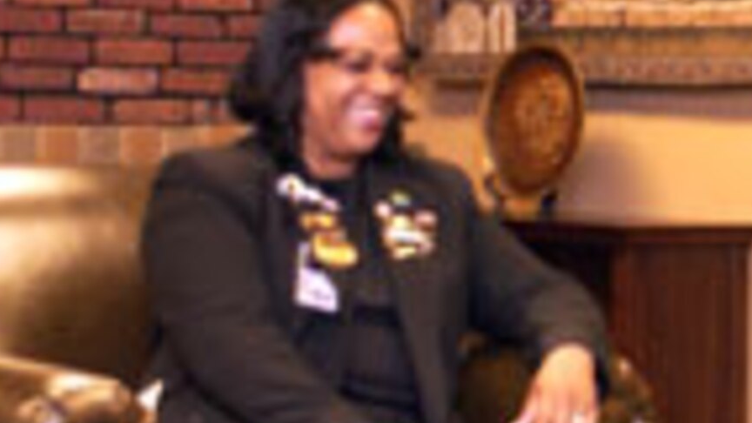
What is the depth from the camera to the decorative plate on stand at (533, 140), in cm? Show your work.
Opposite edges: (531, 43), (531, 217)
True span across the line of sight ~ 38.8 cm
Span in pixels = 217 - 43 = 174 px
Focal length ~ 2860 px
Depth = focal length * true span / span in pixels = 2860 * 38.8 / 174 = 637.7 cm
